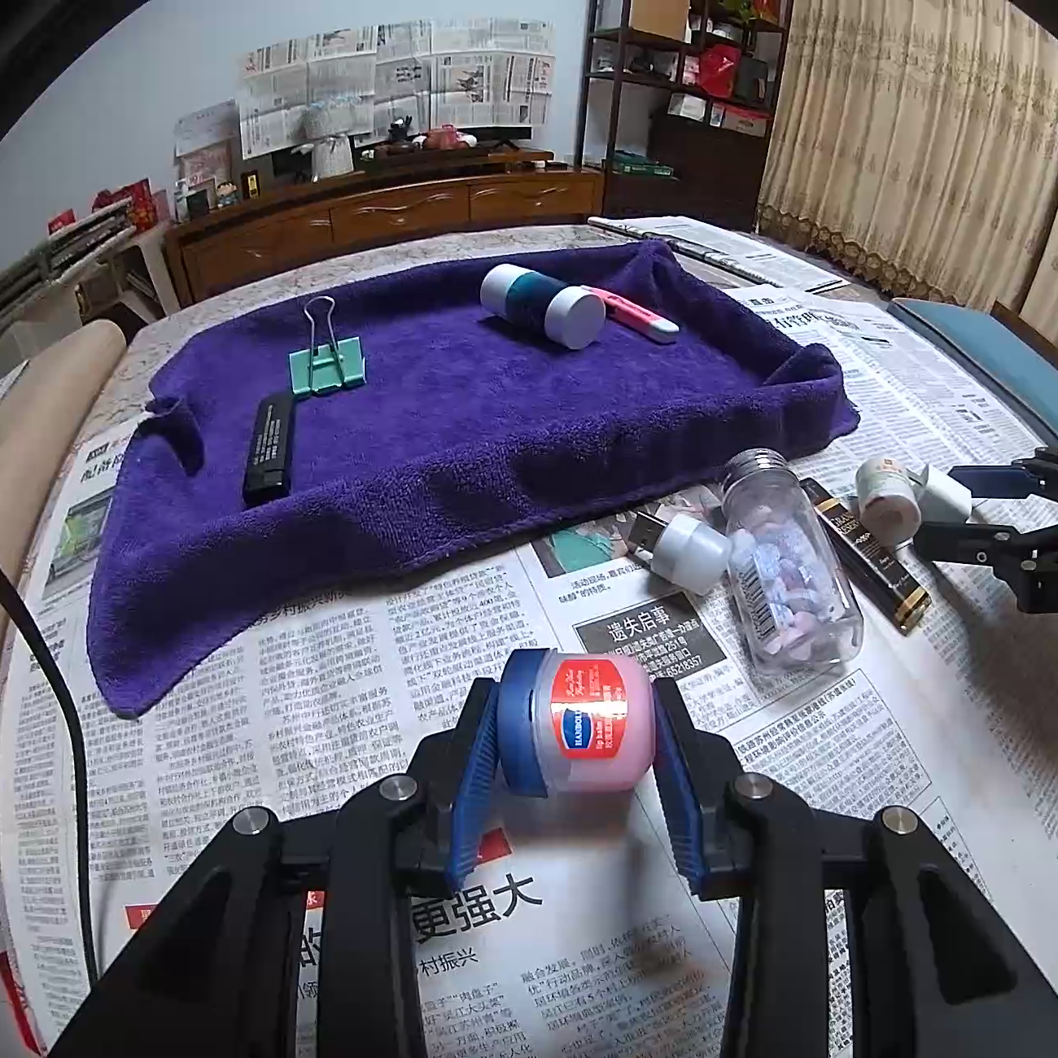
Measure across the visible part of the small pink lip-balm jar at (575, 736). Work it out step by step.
Real span: about 3.2 cm
Edges: (575, 654), (575, 792)
Apparent span = 792 - 654 = 138 px
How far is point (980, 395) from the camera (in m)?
0.341
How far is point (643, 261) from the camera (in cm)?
31.3
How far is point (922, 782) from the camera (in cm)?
13.0
